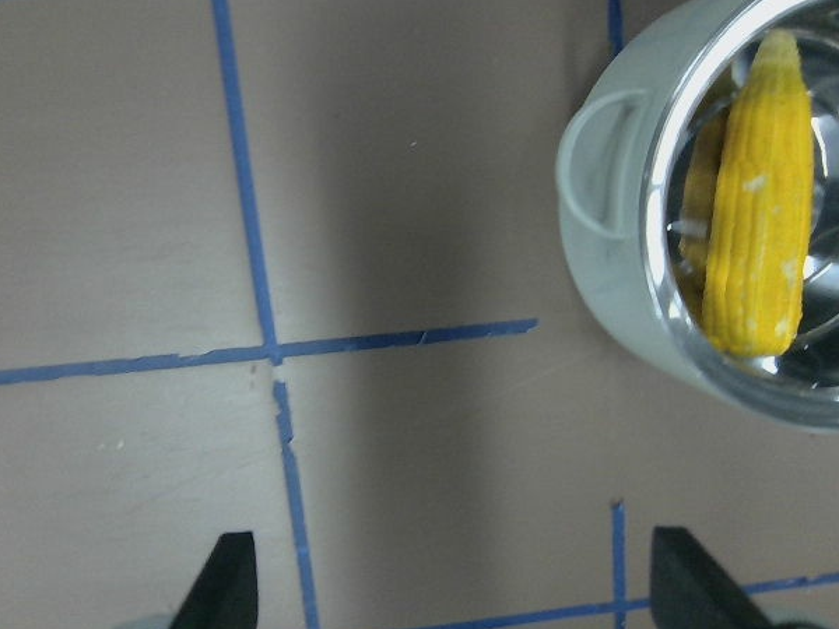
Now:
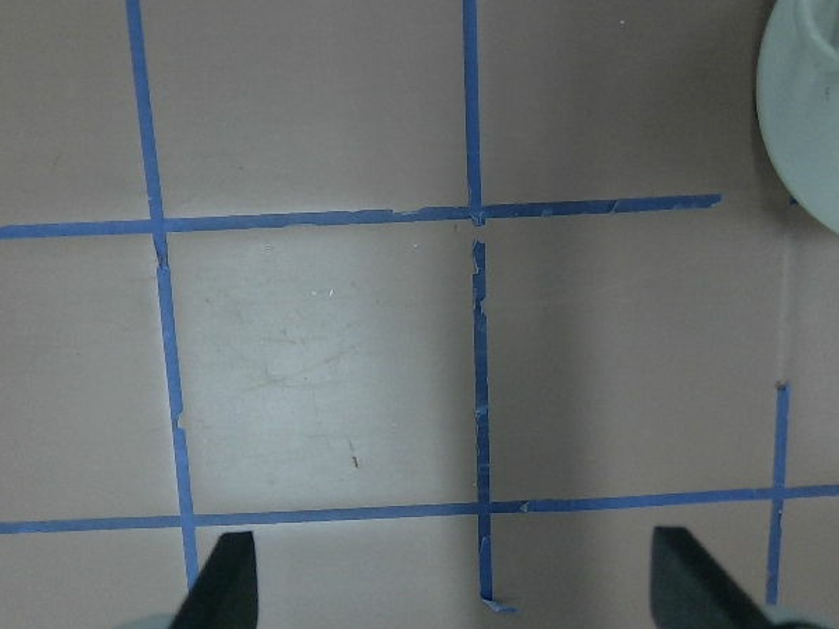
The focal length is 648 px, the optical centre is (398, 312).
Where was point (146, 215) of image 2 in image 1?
out of view
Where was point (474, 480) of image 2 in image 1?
[302, 619]
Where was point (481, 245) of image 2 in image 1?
[282, 384]
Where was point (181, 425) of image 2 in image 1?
out of view
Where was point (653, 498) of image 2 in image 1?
[490, 621]
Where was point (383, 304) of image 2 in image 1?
[180, 452]
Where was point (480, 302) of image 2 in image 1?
[288, 443]
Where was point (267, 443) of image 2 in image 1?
[72, 600]
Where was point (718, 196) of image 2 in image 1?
[534, 320]
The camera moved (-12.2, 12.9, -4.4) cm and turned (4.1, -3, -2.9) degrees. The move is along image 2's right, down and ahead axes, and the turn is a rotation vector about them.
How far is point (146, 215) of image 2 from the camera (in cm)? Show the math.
In image 1: out of view, so can't triangulate
Depth ≈ 48.3 cm
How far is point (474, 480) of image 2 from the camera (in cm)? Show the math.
In image 1: (302, 619)
Lens distortion: small
With the camera's turn undone = (302, 619) rotated by (-4.1, 3, 2.9) degrees = (316, 671)
Disparity in y = 671 - 480 = 191 px
Pixels from centre = 671 - 312 = 359 px
Depth = (focal length · move down - pixels from centre · move ahead) / disparity = (648 · 12.9 - 359 · (-4.4)) / 191 = (8359.2 - (-1579.6)) / 191 = 9938.8 / 191 = 52.0 cm
